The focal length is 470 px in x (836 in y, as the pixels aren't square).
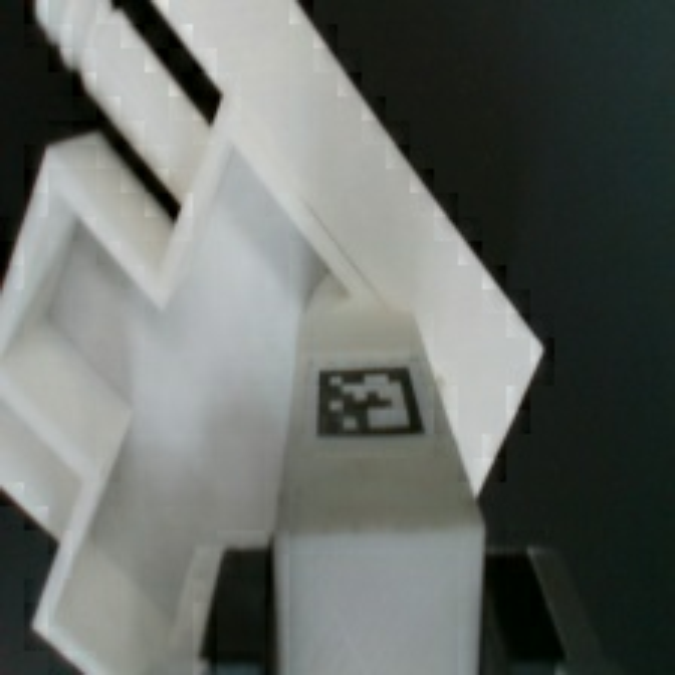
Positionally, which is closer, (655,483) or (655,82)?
(655,82)

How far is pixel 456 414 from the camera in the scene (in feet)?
0.446

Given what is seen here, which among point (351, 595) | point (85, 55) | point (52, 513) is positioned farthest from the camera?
point (52, 513)

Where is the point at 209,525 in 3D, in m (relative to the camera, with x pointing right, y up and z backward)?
(-0.047, -0.038, -0.167)

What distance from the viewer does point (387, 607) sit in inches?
2.67

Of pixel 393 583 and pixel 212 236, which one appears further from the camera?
pixel 212 236

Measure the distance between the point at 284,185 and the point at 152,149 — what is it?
3.8cm

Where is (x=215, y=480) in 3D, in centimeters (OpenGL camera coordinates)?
(-4.4, -2.9, -16.4)

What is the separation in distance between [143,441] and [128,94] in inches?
2.60

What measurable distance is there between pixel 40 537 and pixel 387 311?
0.423 ft

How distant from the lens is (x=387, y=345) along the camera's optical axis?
0.101 metres

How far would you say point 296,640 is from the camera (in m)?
0.068

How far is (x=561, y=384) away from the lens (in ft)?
0.549

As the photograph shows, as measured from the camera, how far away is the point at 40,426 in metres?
0.131

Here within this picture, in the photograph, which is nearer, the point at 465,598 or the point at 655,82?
the point at 465,598

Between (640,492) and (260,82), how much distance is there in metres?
0.158

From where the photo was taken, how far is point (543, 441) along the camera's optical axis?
0.171 metres

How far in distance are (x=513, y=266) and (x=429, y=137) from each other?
3.8cm

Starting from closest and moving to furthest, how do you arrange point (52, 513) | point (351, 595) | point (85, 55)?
point (351, 595) → point (85, 55) → point (52, 513)

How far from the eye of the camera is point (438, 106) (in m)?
0.150

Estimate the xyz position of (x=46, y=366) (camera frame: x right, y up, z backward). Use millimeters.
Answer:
(-88, -6, -142)

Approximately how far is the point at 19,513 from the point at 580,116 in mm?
201

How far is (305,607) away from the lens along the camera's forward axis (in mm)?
67
